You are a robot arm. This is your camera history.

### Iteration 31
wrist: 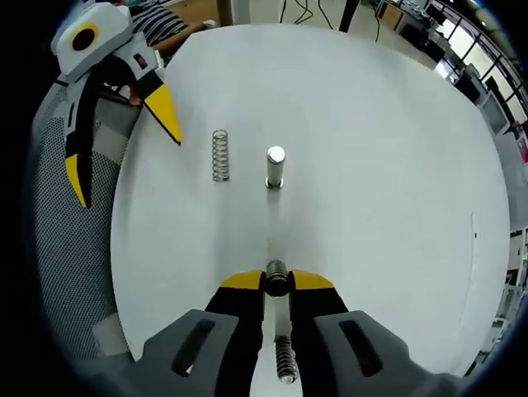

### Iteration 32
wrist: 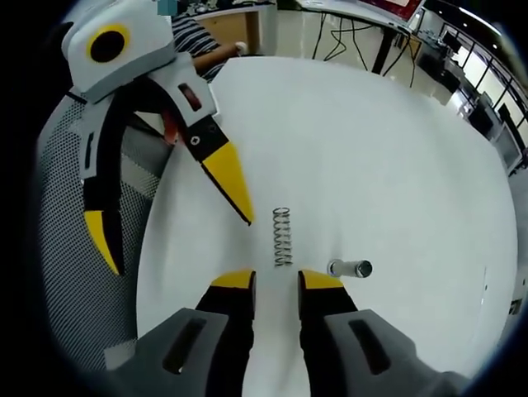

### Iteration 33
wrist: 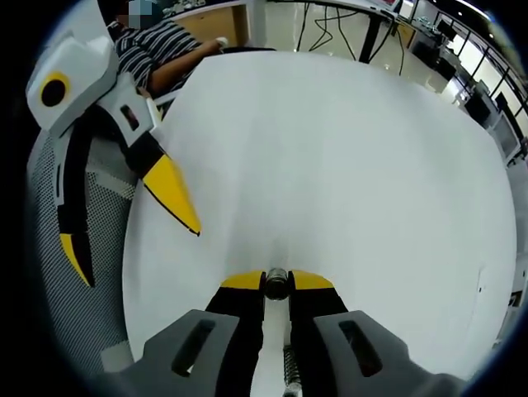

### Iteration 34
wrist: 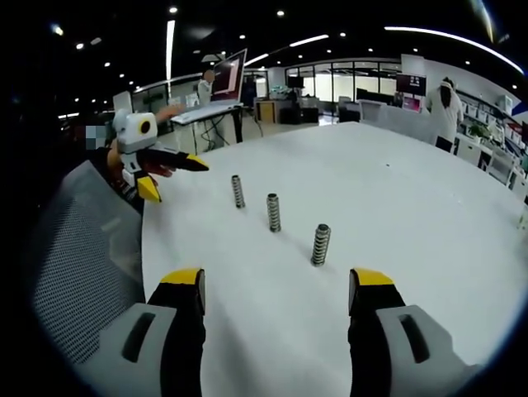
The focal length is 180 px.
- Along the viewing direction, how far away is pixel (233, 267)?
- 19.8 centimetres
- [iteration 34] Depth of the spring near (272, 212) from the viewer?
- 23.5 centimetres
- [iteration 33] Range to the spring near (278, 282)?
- 9.9 centimetres
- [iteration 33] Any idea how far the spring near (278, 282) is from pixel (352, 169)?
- 14.2 centimetres
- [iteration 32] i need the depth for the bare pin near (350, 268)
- 9.9 centimetres
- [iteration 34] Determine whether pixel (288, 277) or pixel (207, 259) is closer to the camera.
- pixel (288, 277)
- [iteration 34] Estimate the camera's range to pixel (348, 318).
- 12.7 centimetres
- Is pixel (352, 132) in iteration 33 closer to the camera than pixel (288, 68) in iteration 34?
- yes
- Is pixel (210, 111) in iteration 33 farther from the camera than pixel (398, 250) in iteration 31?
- yes
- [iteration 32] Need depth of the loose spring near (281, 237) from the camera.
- 15.4 centimetres
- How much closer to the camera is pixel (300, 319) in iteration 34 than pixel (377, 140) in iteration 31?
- 4.0 centimetres
